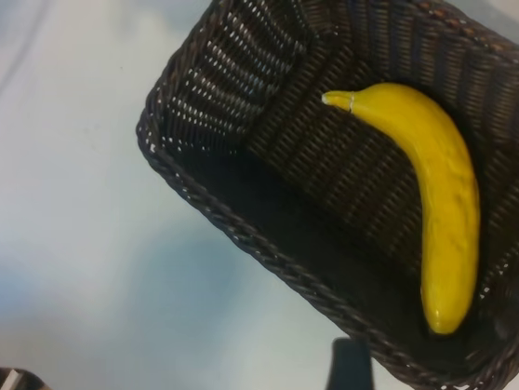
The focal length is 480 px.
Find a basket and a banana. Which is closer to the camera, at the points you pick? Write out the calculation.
Basket: pixel (308, 188), depth ≈ 41.7 cm
Banana: pixel (398, 111), depth ≈ 36.6 cm
Compare the depths: 36.6 < 41.7
Closer to the camera: banana
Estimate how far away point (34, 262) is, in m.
0.514
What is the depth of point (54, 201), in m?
0.518
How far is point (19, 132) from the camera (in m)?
0.552
